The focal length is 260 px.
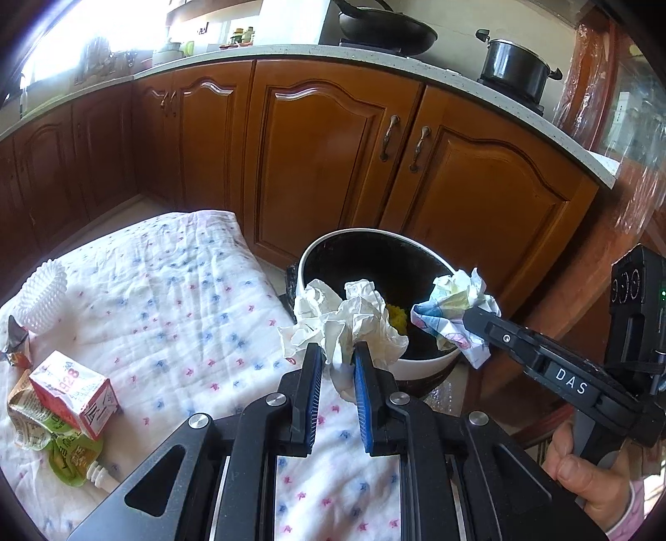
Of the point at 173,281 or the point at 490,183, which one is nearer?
the point at 173,281

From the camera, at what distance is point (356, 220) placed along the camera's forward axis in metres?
0.657

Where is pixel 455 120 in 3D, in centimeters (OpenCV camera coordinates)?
(24.1, -33.6, 40.6)

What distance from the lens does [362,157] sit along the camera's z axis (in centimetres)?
54.5

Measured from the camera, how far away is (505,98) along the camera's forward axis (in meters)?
0.303

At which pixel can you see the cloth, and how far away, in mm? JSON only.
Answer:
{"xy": [167, 283], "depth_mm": 234}

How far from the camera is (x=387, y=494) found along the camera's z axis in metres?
0.139

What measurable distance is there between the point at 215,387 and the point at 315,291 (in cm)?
12.4

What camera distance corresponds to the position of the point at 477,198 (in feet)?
1.603

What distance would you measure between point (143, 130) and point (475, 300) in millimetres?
1405

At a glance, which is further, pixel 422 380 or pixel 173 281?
pixel 173 281

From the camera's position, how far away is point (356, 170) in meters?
0.573

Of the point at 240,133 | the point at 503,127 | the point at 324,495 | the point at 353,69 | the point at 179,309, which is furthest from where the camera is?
the point at 240,133

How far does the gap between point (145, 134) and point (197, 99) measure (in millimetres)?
475

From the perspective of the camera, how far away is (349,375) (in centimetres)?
11.0

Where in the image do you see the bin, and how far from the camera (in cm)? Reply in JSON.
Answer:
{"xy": [425, 362], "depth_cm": 19.6}

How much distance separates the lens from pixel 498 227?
501mm

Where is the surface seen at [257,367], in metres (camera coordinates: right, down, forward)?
(-0.066, 0.068, 0.198)

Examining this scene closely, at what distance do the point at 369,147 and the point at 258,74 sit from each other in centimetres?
37.6
